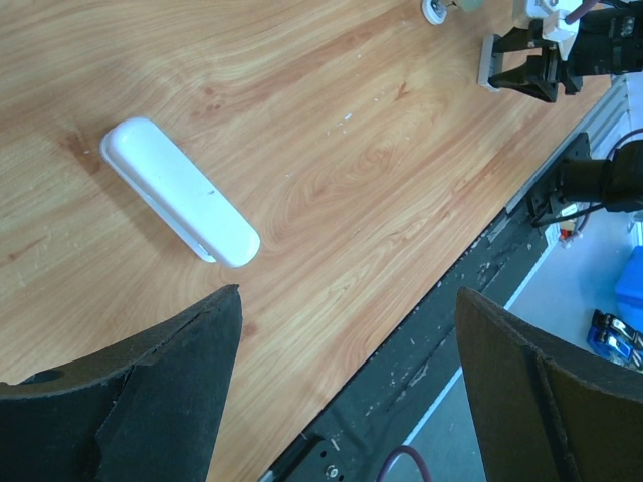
Prompt: Is pixel (534, 355) less than 2 inches from the camera? Return a boolean.
Response: false

Prompt: Is pixel (486, 401) less than 2.1 inches from the camera? Return a boolean.
Response: false

Prompt: Is pixel (302, 266) less than 20 inches from the camera? Return a boolean.
Response: true

Prompt: Is pixel (100, 314) less than 8 inches from the camera? Return a boolean.
Response: false

Prompt: Is pixel (404, 297) less than 40 inches from the camera? Return a boolean.
Response: true

